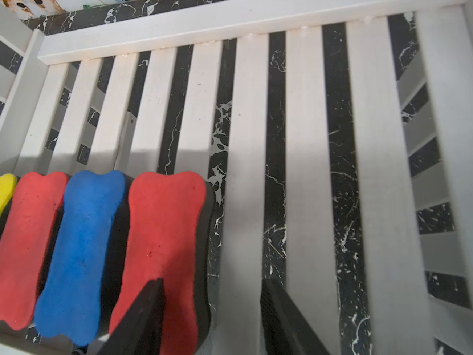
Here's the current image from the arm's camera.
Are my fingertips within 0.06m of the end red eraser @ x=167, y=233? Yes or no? Yes
